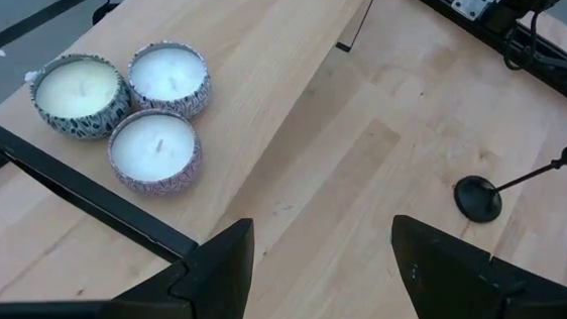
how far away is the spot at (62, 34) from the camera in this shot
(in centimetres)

Roughly 149.6 cm.

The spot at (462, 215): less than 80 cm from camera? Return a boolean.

True

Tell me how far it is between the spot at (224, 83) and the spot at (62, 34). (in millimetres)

Roughly 1600 mm.

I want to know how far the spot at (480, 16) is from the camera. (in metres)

Roughly 0.579 m.

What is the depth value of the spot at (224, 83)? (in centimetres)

Roughly 29.8 cm.

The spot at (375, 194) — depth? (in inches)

Roughly 17.1 in.

